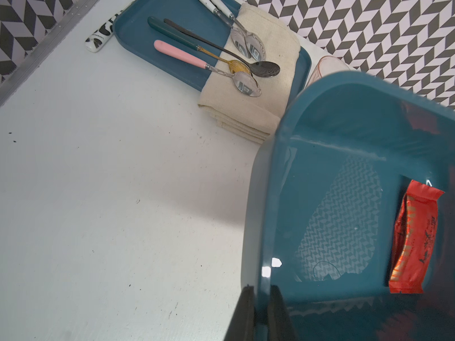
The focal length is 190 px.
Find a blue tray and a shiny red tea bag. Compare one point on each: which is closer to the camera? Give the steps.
Blue tray: pixel (188, 13), depth ≈ 37.7 cm
Shiny red tea bag: pixel (416, 223), depth ≈ 19.7 cm
Comparison: 19.7 < 37.7
Closer to the camera: shiny red tea bag
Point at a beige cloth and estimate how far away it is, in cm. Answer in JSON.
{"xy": [247, 115], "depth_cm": 32.0}
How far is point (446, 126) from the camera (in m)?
0.134
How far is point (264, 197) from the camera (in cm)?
8.5
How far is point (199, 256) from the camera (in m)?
0.267
